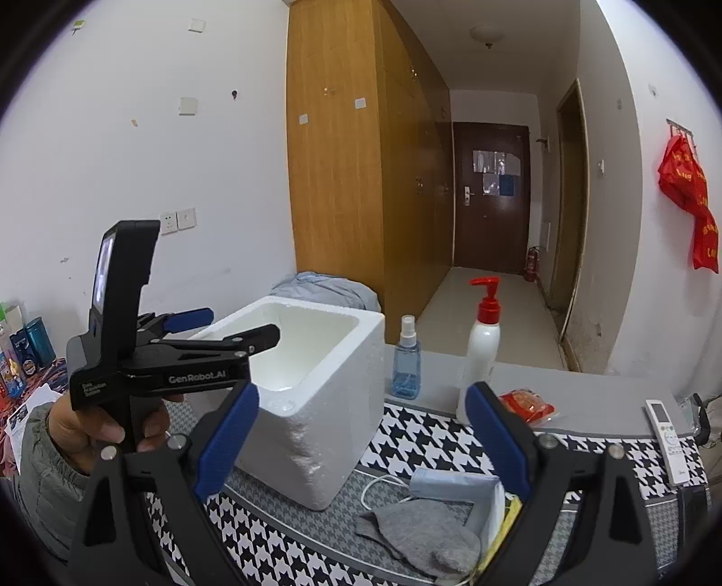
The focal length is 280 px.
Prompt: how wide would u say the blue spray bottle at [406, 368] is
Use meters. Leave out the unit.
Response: 0.040

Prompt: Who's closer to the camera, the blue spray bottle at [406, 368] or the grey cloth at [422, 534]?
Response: grey cloth

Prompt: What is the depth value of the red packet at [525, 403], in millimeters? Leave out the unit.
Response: 326

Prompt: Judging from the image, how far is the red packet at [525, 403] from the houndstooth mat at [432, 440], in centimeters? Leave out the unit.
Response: 14.6

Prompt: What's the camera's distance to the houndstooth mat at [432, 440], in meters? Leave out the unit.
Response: 0.320

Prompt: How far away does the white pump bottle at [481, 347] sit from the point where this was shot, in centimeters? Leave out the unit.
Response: 29.5

